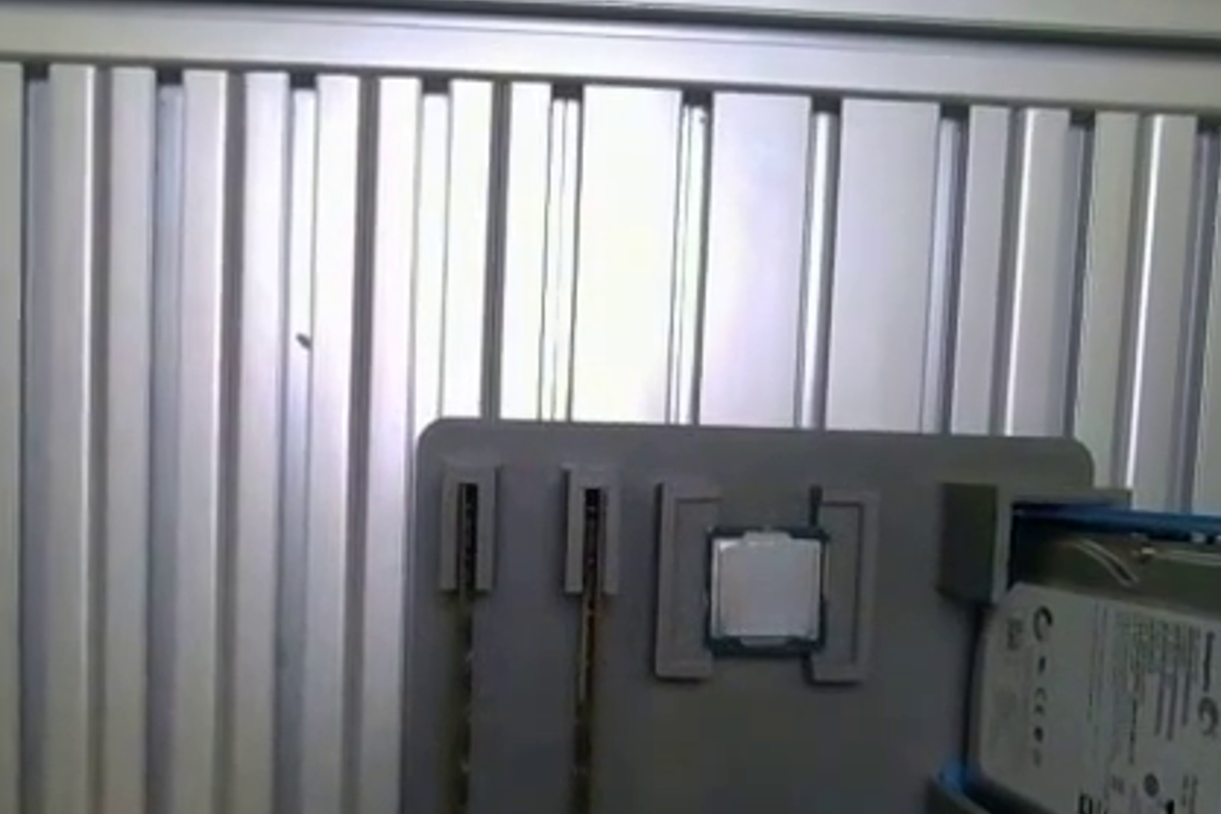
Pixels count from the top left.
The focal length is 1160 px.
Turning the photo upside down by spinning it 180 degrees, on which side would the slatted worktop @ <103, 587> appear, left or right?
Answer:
right
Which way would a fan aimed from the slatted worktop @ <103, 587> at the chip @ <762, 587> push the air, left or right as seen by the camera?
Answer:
right
